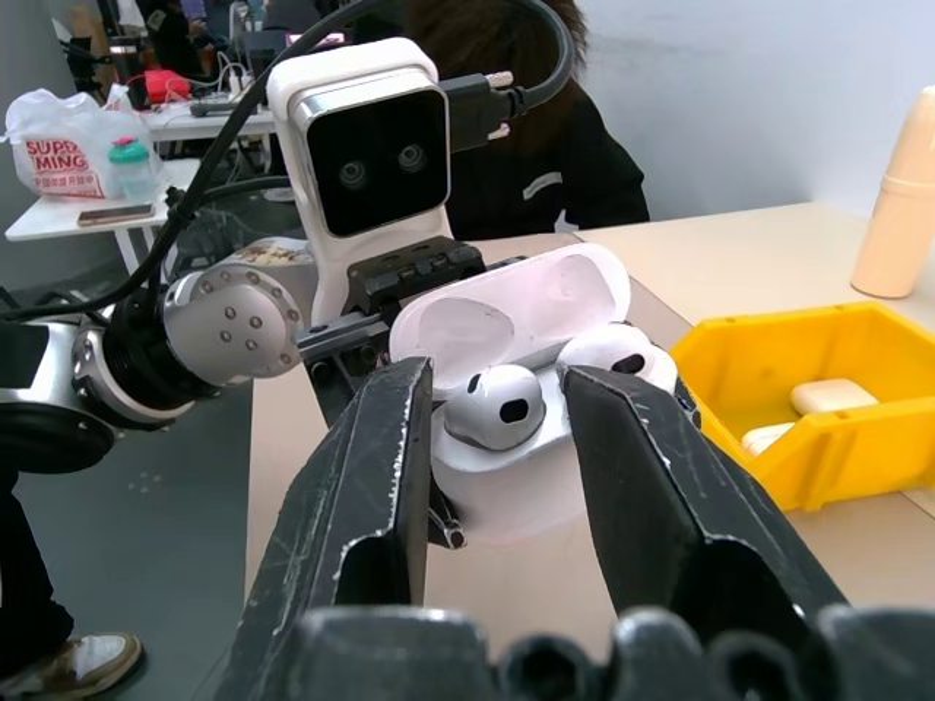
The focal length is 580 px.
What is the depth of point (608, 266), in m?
0.121
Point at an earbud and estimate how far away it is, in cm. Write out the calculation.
Location: (494, 406)
Edges: (465, 442), (535, 376)
Apparent span = √((535 − 465)² + (442 − 376)²) = 96 px
True span ≈ 1.8 cm
Distance from the camera = focal length × true span ÷ apparent span = 580 × 1.8 ÷ 96 = 10.9 cm
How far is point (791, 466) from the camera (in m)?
0.301
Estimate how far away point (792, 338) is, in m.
0.395
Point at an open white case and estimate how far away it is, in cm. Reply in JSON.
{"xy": [512, 494], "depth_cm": 11.1}
